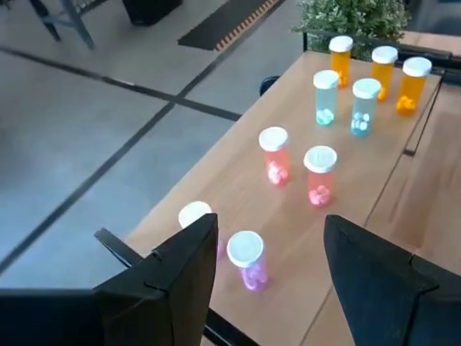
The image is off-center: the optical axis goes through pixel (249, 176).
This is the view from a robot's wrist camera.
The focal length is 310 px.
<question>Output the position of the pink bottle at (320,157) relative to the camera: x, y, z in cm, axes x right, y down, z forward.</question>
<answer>(6.1, -1.6, 26.8)</answer>
